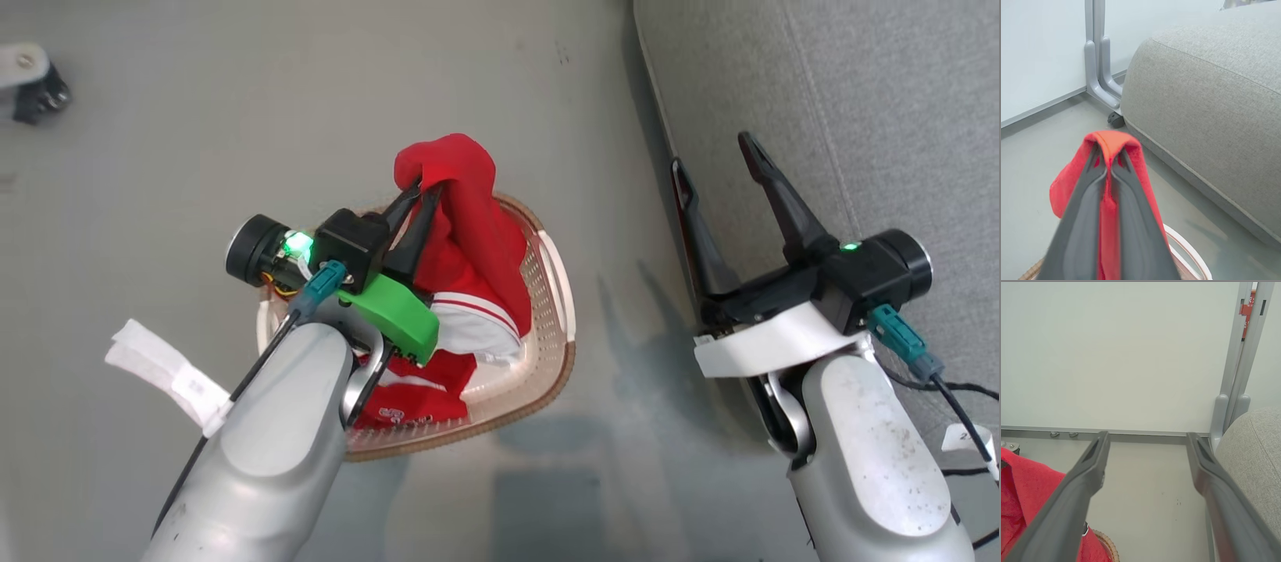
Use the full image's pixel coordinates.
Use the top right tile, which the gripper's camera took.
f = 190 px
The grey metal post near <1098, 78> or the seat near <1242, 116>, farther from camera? the grey metal post
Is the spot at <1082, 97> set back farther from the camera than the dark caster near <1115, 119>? yes
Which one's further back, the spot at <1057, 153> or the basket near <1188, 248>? the spot at <1057, 153>
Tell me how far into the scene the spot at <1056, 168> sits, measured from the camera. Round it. around 51 cm
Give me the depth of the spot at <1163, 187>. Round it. around 54 cm
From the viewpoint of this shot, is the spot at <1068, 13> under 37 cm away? no
